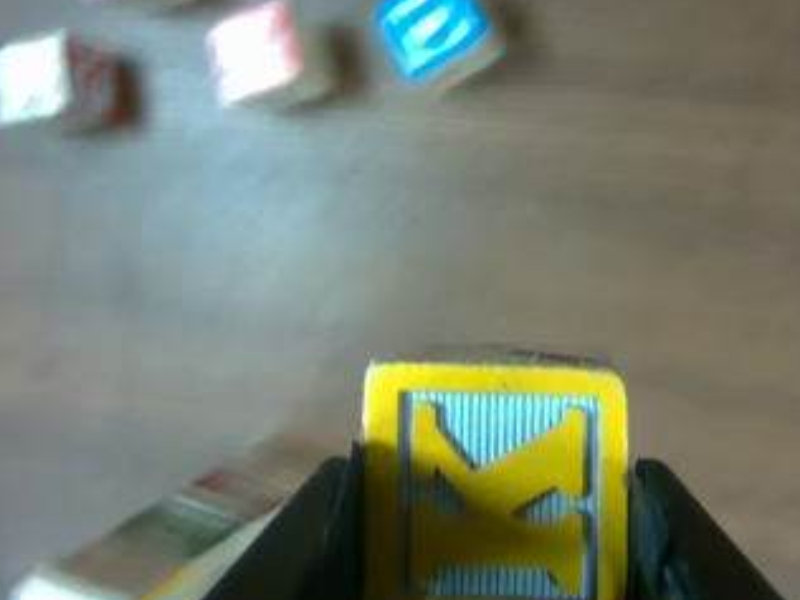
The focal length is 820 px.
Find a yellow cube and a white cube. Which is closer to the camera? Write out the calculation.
Yellow cube: at (497, 426), depth ≈ 8.8 cm
White cube: at (54, 77), depth ≈ 31.2 cm
Depths: 8.8 < 31.2
Closer to the camera: yellow cube
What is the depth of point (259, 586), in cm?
6.4
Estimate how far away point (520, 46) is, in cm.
30.1
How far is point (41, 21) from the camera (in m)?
0.347
